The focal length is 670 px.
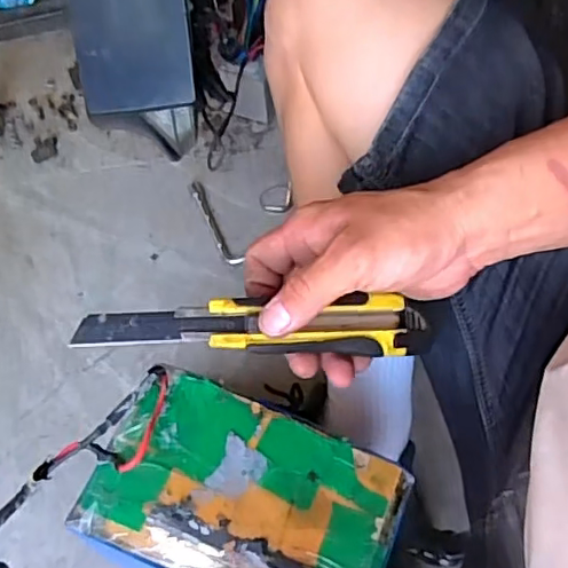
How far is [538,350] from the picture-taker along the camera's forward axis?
432mm

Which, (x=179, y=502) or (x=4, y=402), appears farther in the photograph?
(x=4, y=402)

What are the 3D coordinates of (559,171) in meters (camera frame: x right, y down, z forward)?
(0.145, -0.059, 0.355)

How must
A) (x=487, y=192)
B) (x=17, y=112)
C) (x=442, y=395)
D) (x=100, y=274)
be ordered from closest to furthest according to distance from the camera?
(x=487, y=192) < (x=442, y=395) < (x=100, y=274) < (x=17, y=112)

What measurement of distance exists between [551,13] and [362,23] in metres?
0.664

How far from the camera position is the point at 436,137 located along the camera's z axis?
1.460 ft

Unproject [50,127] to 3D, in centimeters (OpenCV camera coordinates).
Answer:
(-30.7, -20.5, 89.6)

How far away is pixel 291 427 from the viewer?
15.69 inches

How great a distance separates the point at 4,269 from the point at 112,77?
0.366 meters

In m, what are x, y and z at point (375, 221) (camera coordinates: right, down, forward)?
(0.048, -0.033, 0.354)

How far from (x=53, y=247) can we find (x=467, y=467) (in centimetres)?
56.1

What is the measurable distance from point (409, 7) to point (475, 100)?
0.250 ft

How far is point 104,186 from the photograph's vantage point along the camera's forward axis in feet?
2.816

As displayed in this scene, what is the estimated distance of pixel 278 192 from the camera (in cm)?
86.0

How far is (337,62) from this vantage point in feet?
1.482

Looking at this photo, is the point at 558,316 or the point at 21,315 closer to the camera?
the point at 558,316

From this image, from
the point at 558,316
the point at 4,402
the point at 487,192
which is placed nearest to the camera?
the point at 487,192

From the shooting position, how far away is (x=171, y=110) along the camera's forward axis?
1.696 ft

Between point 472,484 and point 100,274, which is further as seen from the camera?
point 100,274

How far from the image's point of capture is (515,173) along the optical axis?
358 millimetres

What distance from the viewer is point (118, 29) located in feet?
1.660

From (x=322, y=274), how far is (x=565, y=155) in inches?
5.64

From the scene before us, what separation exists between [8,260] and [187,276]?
0.212 metres
